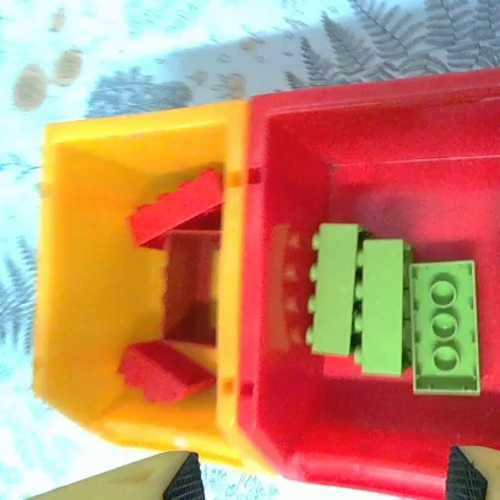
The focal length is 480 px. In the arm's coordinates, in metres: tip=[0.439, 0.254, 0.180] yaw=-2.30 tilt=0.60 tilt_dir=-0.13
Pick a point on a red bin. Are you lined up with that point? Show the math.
Red bin: pixel (389, 119)
Going straight down, the gripper lands at: (432, 373)
Error right in the image ≈ -0.008 m
Error up in the image ≈ 0.110 m
Image right, in the arm's axes = (cos(yaw), sin(yaw)) = (cos(-2.30), sin(-2.30)) = (-0.666, -0.746)
Image up, in the arm's axes = (-sin(yaw), cos(yaw)) = (0.746, -0.666)
Move = error right × image right + error up × image up = -0.008 × (-0.666, -0.746) + 0.110 × (0.746, -0.666) = (0.087, -0.067) m
New position = tip + move = (0.439, 0.254) + (0.087, -0.067) = (0.526, 0.187) m
Distance to move = √(0.087² + (-0.067)²) = 0.110 m
Lined up (within 0.02 m)? 0.110 ≥ 0.02, so no
